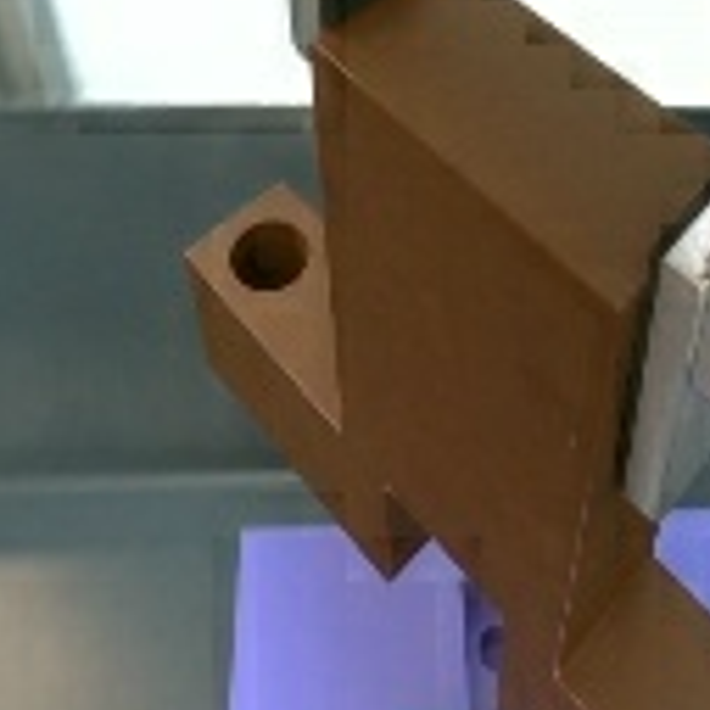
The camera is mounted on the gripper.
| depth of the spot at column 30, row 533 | 46.5 cm |
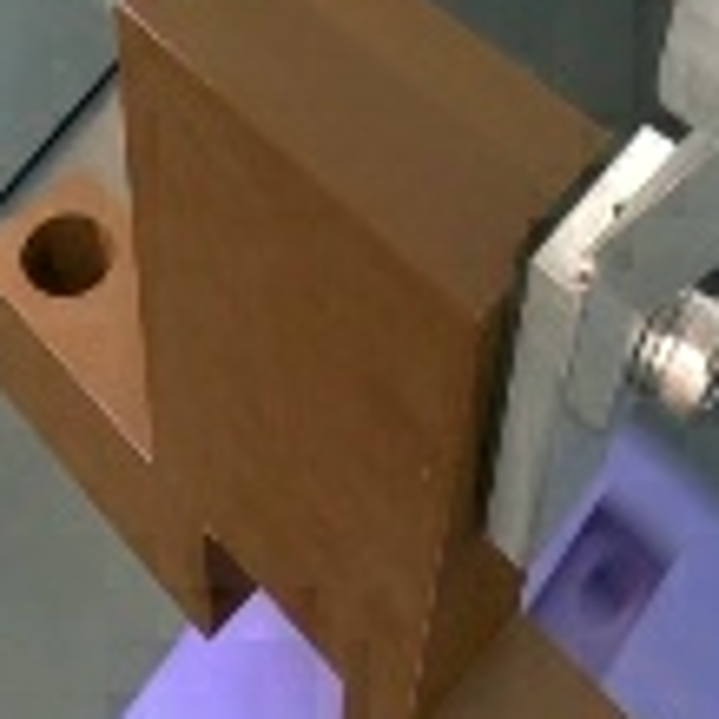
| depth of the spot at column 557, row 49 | 46.4 cm |
